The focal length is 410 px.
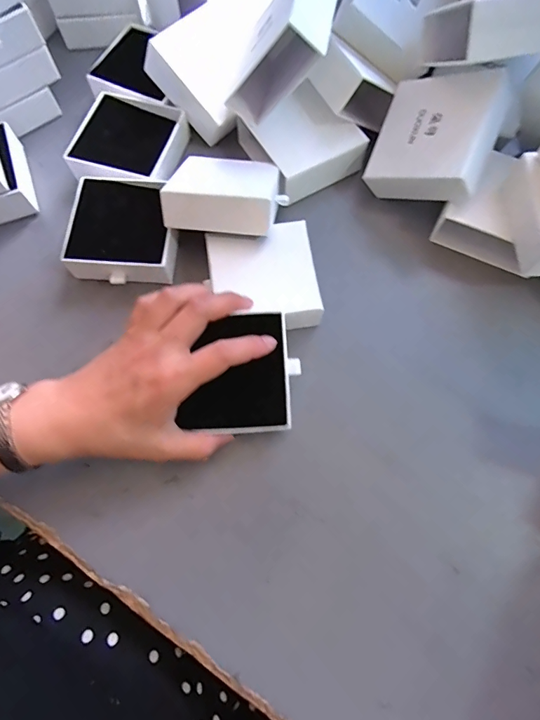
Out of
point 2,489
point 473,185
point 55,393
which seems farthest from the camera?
point 473,185

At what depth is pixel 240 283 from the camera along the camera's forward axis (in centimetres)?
33.5

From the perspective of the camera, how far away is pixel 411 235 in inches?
15.17

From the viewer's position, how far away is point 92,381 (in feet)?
0.870

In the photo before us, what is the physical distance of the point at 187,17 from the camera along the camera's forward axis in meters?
0.386

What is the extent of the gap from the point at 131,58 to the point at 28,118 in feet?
0.419

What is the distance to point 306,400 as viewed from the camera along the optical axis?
367 mm

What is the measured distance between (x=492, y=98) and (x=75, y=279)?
0.378m

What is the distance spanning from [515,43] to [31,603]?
0.545 meters

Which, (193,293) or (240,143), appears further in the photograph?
(240,143)

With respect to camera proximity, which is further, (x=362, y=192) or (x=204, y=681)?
(x=362, y=192)

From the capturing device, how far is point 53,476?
315mm

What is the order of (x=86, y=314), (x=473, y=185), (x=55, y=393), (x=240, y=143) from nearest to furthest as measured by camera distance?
(x=55, y=393)
(x=473, y=185)
(x=86, y=314)
(x=240, y=143)

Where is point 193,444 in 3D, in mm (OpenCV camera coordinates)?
(-55, 60, 291)

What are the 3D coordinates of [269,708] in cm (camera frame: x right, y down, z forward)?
(0.0, 23.0, 27.0)

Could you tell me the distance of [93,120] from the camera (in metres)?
0.396

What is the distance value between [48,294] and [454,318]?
1.199 feet

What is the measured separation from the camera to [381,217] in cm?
38.9

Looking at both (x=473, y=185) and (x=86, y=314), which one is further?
(x=86, y=314)

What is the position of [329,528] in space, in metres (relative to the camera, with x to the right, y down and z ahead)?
(0.051, 0.142, 0.346)

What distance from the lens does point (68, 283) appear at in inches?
14.67

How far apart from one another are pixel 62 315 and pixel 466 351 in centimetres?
36.1

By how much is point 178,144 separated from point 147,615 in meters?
0.406
